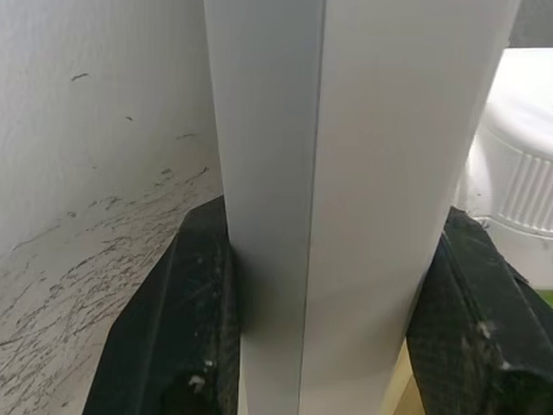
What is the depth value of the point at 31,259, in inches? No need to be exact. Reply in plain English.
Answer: It's 4 in away.
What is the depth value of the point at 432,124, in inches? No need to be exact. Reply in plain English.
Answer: It's 2 in away.
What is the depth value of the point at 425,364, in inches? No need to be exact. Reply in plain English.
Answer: It's 3 in away.
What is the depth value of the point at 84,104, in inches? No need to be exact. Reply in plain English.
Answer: It's 4 in away.
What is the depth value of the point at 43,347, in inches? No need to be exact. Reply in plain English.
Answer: It's 5 in away.
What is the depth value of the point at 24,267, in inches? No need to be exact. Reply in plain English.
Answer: It's 4 in away.
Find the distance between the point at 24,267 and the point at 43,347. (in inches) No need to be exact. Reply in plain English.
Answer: roughly 1 in
